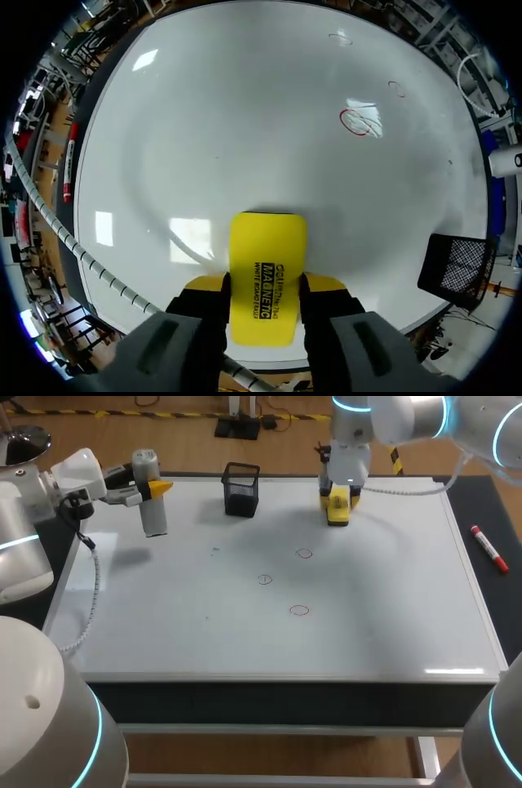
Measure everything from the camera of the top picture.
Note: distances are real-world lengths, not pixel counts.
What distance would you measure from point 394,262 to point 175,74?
12.65 inches

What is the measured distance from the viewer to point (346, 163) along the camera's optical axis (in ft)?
0.448

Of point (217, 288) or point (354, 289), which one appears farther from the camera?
point (354, 289)

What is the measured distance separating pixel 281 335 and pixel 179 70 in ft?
0.921

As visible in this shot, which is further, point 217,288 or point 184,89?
point 184,89

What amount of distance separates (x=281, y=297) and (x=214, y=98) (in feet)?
0.580

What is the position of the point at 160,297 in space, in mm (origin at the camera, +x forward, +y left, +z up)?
(125, 102, -96)

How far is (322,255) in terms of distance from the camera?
0.431ft

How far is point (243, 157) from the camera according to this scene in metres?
0.135

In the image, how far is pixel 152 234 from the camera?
0.424 ft

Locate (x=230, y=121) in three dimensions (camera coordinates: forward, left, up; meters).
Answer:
(0.137, 0.030, 0.069)

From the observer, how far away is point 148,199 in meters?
0.131

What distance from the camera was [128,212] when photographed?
0.426 ft

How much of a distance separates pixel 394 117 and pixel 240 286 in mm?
232

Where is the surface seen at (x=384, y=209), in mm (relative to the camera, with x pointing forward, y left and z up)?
(135, -113, -9)

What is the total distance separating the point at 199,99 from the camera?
0.452 feet

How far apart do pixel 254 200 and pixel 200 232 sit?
51 mm

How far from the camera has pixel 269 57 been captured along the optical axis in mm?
143

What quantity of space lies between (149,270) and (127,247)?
1.35 inches

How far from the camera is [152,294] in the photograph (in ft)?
0.411

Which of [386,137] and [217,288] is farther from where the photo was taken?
[386,137]
